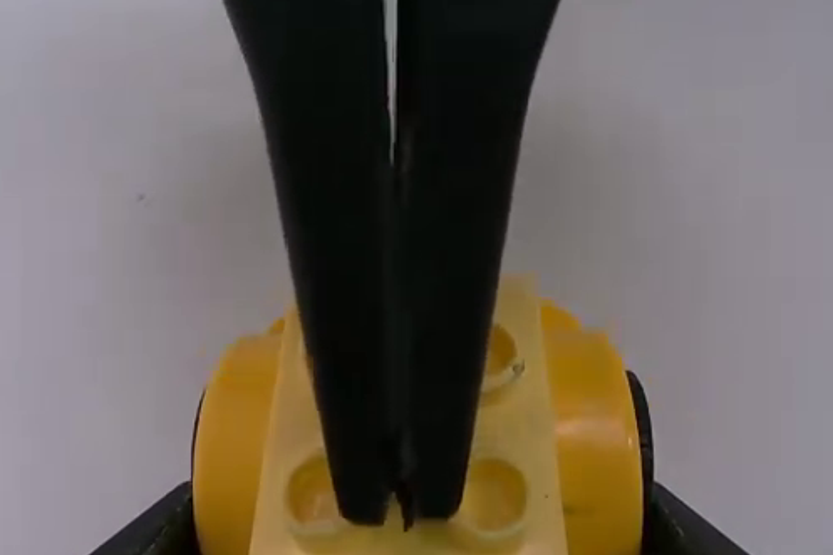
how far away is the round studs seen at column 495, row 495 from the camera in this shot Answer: Close to 0.070 meters.
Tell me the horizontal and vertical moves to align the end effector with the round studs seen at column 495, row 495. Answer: I'd say 0.009 meters to the right and 0.022 meters up.
